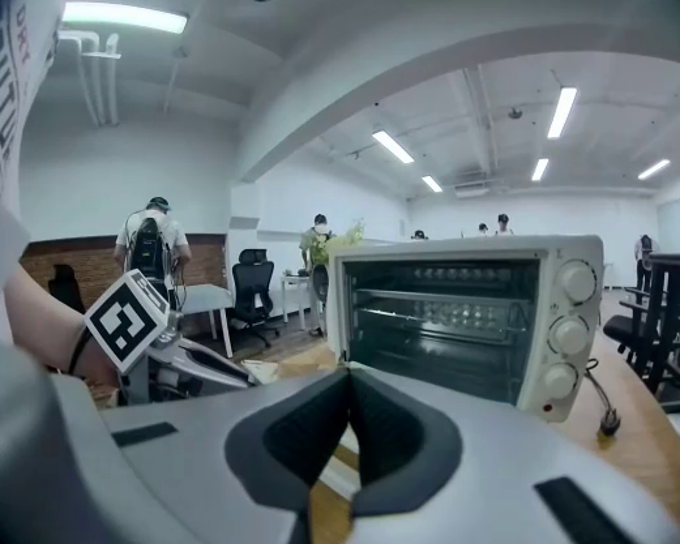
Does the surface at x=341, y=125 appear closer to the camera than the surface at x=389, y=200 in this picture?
yes
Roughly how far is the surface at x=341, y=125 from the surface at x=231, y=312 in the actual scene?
Straight line: 3.19 meters.
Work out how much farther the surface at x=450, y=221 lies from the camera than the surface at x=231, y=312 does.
By about 2.76 meters.
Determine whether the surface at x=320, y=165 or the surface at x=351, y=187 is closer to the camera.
Pretty sure it's the surface at x=320, y=165.
